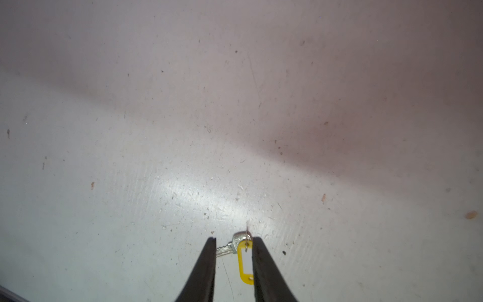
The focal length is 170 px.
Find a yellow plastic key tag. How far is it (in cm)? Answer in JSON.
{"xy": [244, 250], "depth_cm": 17.4}
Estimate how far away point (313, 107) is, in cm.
14.1
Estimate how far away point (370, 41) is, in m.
0.13
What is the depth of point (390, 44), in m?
0.13
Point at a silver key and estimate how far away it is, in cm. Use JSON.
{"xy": [227, 250], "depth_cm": 17.8}
